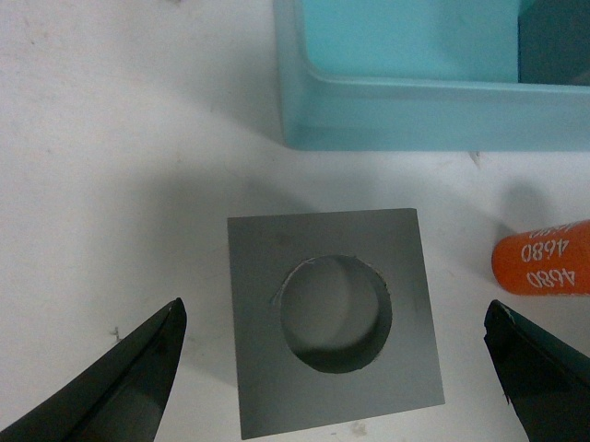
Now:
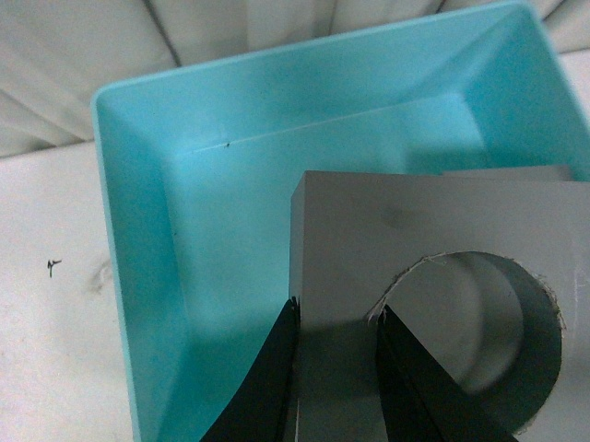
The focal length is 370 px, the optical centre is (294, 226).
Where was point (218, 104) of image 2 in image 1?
out of view
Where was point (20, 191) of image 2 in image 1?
out of view
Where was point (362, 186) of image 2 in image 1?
moved
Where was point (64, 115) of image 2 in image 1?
out of view
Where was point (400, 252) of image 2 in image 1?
moved
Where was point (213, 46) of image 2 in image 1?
out of view
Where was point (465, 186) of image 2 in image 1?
moved
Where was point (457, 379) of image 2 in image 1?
on the gripper
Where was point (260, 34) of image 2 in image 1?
out of view
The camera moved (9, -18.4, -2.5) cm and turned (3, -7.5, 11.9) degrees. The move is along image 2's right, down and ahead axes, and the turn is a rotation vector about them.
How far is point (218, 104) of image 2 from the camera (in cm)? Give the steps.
In image 1: out of view, so can't triangulate
Depth by eye ≈ 27.6 cm
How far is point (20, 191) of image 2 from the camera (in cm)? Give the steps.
In image 1: out of view, so can't triangulate
Depth by eye ≈ 32.8 cm
